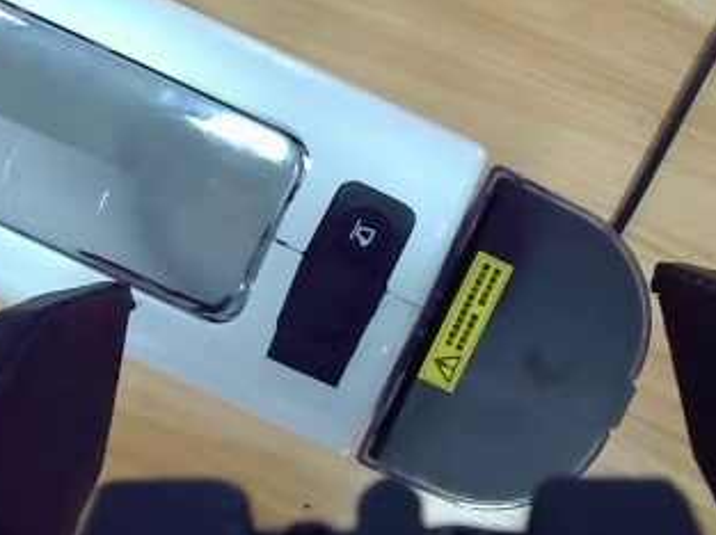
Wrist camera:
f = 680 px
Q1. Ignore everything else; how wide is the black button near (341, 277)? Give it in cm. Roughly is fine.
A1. 2

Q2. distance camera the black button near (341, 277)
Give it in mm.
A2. 162

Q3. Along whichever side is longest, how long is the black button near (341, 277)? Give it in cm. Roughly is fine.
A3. 5

